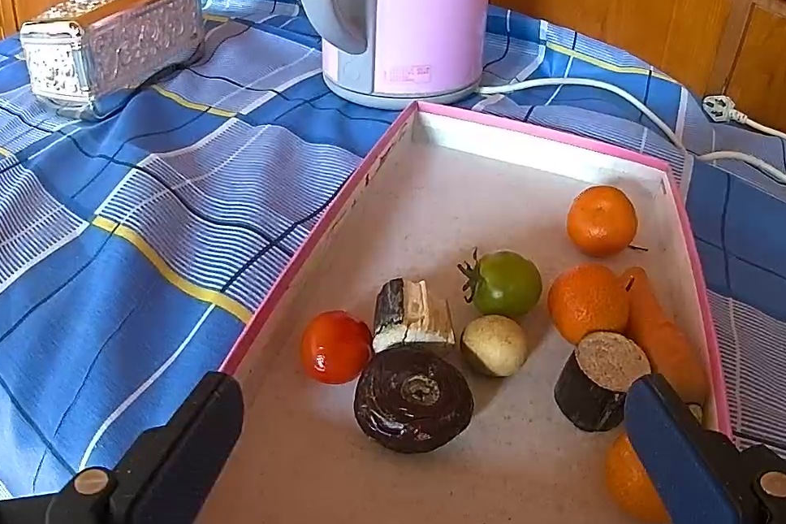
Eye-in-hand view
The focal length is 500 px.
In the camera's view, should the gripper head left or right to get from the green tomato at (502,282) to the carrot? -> right
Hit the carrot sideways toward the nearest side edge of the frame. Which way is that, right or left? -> right
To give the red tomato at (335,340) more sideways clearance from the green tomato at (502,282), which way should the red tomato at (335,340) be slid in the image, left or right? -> left
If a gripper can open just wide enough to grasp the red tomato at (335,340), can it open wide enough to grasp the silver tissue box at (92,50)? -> no
